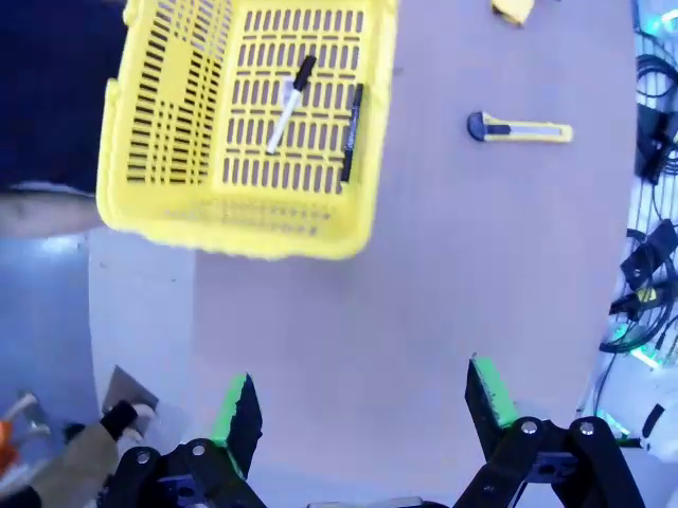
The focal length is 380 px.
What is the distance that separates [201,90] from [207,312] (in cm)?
30.3

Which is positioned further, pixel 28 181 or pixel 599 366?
pixel 599 366

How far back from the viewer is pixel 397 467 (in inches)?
20.54

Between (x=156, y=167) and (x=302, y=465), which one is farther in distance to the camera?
(x=302, y=465)

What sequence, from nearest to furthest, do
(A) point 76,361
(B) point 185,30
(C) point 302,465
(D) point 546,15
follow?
(B) point 185,30 < (D) point 546,15 < (C) point 302,465 < (A) point 76,361

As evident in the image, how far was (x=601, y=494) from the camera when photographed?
2.43 inches

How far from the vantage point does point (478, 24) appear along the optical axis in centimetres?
41.6

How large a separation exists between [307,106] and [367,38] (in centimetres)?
11.8

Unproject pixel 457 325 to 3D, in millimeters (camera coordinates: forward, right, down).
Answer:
(479, 157, 91)

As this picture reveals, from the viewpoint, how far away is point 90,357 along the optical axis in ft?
5.42

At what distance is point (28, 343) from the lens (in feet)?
5.73

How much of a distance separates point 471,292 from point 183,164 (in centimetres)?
38.9

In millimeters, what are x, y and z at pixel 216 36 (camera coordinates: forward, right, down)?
(417, -153, -280)

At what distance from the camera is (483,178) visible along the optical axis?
1.471 ft

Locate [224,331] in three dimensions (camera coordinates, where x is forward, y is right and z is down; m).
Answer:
(0.525, -0.161, 0.108)

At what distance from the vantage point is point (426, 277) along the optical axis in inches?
18.74

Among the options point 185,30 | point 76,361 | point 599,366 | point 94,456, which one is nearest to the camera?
point 185,30

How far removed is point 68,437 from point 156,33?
255.5 centimetres

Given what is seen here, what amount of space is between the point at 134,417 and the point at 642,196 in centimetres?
205.5

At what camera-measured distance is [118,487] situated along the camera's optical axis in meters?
0.08

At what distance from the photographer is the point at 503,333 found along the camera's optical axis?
0.47 meters

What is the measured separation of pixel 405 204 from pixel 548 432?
396 millimetres

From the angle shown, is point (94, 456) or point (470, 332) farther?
point (94, 456)
